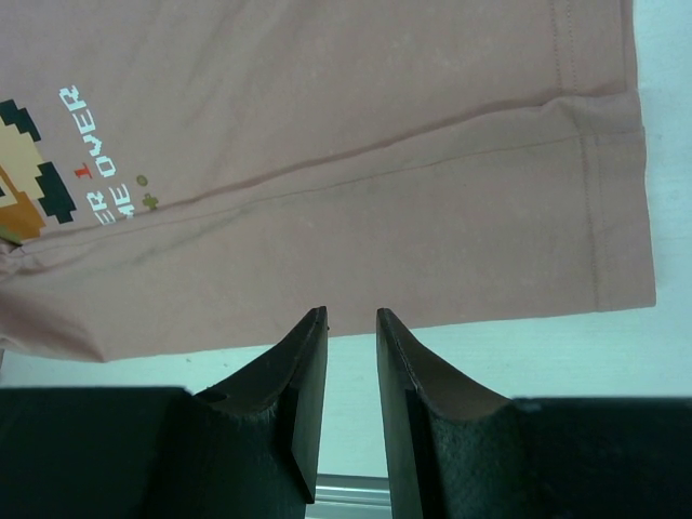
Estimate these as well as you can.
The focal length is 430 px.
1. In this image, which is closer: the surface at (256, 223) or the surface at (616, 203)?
the surface at (616, 203)
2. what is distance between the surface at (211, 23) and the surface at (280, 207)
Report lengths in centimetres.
10.2 cm
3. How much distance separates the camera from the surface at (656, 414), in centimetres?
3.3 cm
